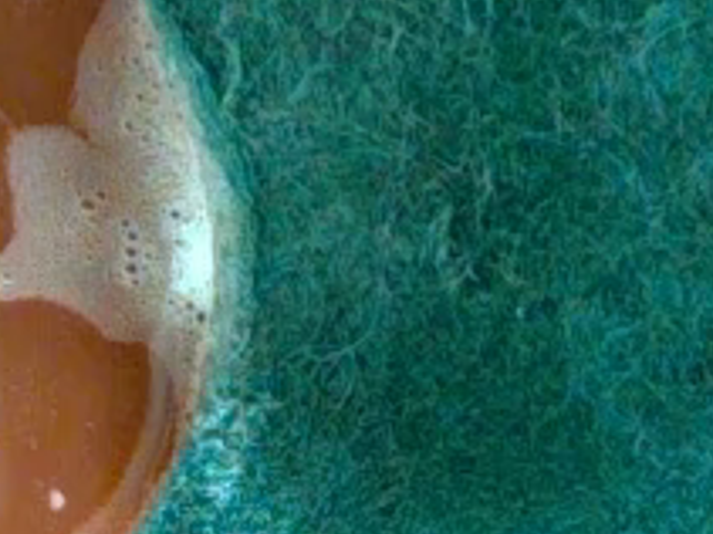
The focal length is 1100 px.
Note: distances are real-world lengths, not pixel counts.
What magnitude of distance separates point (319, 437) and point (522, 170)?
29 mm

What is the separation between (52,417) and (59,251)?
0.018 meters

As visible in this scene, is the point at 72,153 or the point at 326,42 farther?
the point at 72,153

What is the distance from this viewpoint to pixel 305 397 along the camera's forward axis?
0.097 meters

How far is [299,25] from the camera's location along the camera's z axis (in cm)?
9.1

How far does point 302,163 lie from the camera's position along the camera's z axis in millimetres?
94

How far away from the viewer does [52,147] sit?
0.369 ft

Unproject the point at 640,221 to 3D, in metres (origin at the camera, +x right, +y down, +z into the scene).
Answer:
(0.024, -0.004, 0.091)

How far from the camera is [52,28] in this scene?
110mm

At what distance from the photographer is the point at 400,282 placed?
94 millimetres

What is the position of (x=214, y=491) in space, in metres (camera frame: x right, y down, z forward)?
(-0.012, 0.020, 0.099)

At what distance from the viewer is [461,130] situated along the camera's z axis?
0.298ft

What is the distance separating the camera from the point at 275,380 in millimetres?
98

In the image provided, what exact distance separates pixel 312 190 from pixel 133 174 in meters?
0.026

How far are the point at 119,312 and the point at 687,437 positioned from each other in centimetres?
5.8

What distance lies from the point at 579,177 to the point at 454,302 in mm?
15

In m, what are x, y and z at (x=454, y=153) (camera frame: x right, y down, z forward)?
(0.008, -0.009, 0.091)

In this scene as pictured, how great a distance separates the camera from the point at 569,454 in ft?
0.316
